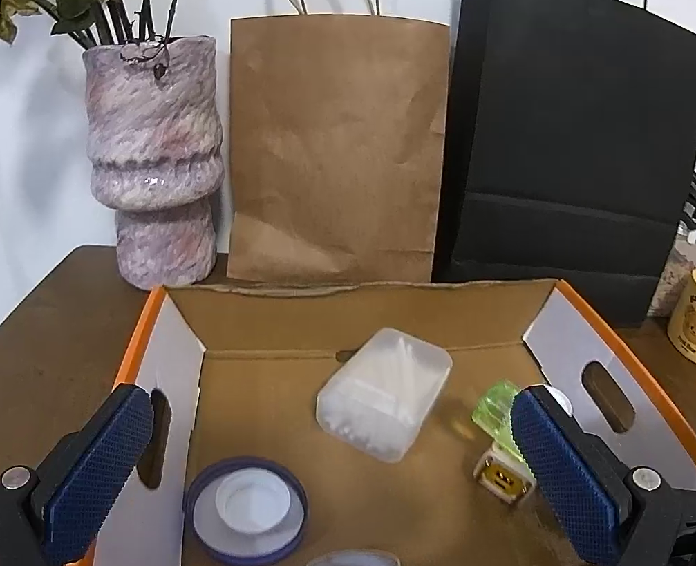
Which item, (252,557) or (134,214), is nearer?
(252,557)

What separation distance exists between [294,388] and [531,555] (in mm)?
198

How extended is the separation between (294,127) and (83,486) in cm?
34.4

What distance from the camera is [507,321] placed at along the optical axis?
1.136 ft

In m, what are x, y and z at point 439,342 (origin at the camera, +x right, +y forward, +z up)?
(0.076, 0.346, -0.049)

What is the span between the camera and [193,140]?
0.324 metres

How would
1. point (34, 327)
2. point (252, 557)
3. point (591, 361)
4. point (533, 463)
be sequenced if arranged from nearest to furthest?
1. point (533, 463)
2. point (252, 557)
3. point (591, 361)
4. point (34, 327)

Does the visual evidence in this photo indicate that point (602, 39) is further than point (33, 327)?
No

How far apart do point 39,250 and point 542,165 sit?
62.5cm

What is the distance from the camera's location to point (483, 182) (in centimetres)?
33.0

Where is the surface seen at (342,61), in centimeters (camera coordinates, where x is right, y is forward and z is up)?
(-0.3, 33.0, 18.8)

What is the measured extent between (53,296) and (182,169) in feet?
0.652

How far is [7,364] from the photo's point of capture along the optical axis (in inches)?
10.72

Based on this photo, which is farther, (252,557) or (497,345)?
(497,345)

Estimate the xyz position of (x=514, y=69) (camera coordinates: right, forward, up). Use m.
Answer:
(0.132, 0.286, 0.165)

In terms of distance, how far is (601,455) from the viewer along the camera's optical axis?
73 millimetres

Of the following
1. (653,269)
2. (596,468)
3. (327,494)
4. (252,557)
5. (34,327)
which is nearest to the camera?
(596,468)

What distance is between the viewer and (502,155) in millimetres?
319

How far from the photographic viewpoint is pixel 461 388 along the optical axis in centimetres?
31.4

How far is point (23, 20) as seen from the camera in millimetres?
324

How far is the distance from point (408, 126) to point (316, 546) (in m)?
0.324

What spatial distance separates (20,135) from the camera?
401mm

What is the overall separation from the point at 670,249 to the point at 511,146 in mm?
222
